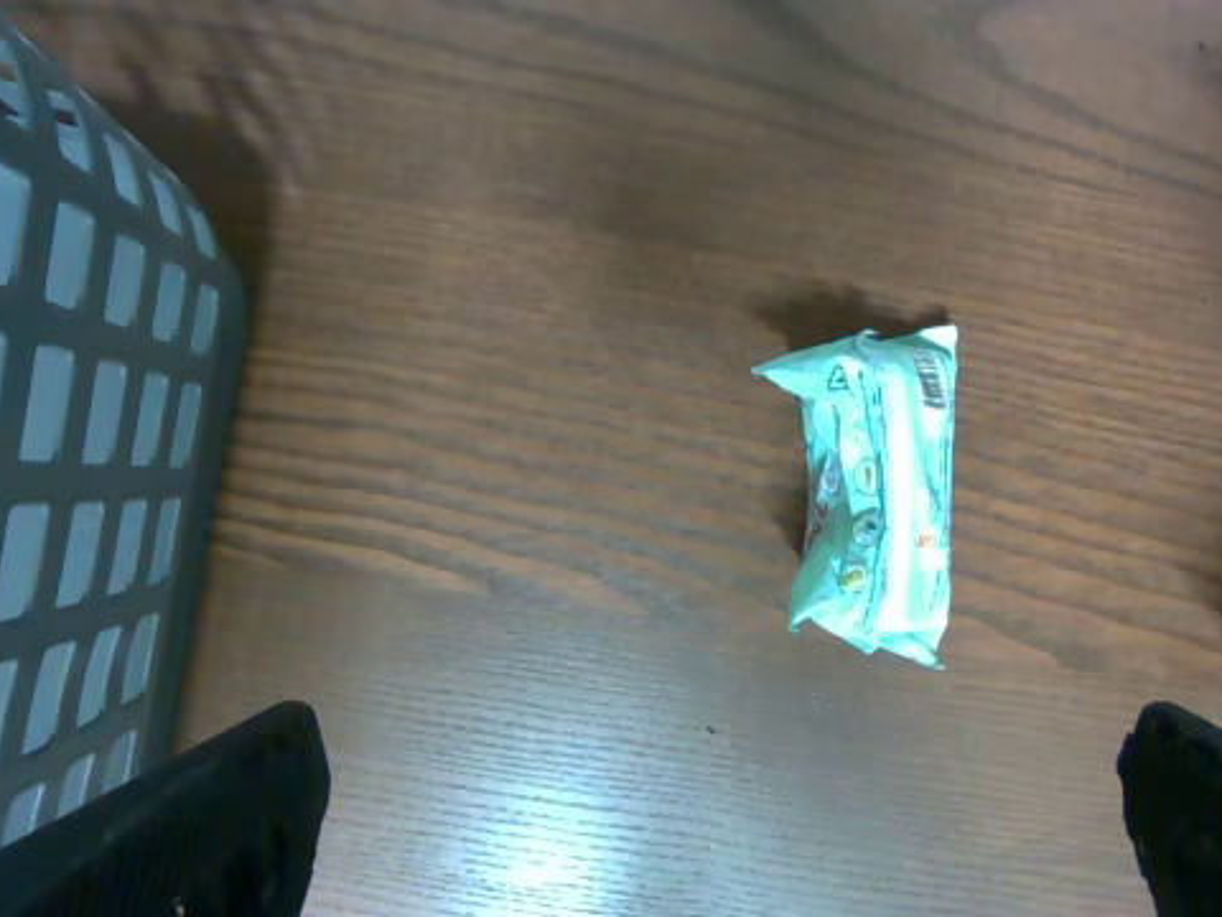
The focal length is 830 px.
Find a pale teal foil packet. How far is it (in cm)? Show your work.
Position in the image: (871, 383)
Edge pixels: (855, 337), (855, 643)
Apparent size = 643 - 337 = 306 px
Real size ~ 10.5 cm
Depth = focal length * real size / apparent size = 830 * 10.5 / 306 = 28.5 cm
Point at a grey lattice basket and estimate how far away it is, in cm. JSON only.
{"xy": [67, 291], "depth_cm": 18.8}
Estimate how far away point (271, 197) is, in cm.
31.6
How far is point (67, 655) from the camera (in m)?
0.211
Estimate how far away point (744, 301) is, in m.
0.324
